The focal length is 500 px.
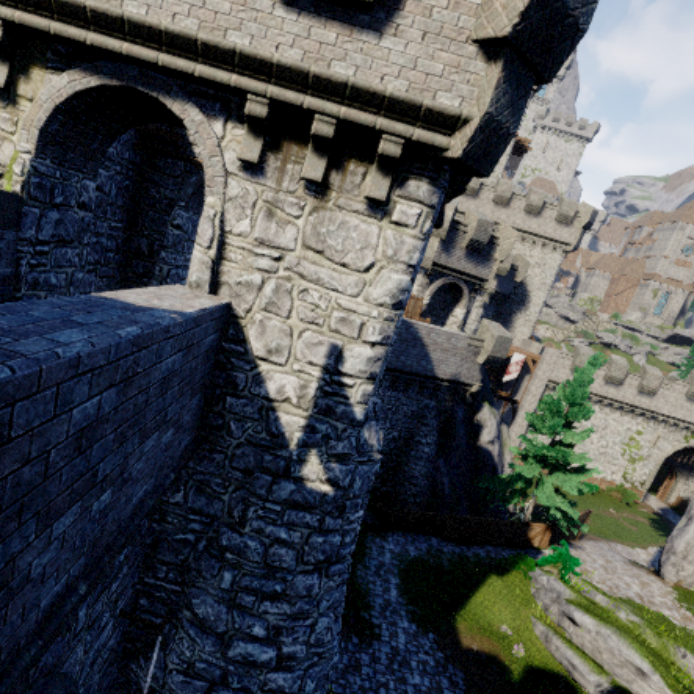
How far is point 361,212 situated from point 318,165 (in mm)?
935

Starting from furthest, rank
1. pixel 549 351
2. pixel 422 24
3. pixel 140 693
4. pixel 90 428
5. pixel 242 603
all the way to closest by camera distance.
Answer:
1. pixel 549 351
2. pixel 140 693
3. pixel 242 603
4. pixel 422 24
5. pixel 90 428

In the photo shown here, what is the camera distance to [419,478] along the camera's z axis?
2860 cm

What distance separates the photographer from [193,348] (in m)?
6.44

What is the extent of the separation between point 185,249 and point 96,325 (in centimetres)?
1354

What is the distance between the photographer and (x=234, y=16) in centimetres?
724

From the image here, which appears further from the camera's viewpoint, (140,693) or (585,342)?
(585,342)

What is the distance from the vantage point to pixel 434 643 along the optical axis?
59.3 feet

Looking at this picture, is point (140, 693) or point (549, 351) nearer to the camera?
point (140, 693)

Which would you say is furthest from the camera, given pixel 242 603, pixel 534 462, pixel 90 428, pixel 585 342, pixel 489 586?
pixel 585 342

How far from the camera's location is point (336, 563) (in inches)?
361

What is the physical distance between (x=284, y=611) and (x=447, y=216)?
83.8 ft

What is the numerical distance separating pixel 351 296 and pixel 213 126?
3325 millimetres

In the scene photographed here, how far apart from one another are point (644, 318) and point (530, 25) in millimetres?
90989

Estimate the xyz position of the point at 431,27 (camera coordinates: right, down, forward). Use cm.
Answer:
(105, -415, 732)

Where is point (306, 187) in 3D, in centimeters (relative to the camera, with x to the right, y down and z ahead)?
(-68, -241, 803)

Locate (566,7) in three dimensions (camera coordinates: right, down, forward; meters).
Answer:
(2.70, -4.23, 7.25)

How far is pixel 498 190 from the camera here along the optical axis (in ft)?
162

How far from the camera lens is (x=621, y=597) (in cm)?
2183

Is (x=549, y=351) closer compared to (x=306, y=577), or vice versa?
(x=306, y=577)

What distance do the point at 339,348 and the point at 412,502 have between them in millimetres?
22393

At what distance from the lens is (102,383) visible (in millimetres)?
3779

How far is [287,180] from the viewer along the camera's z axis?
802 centimetres
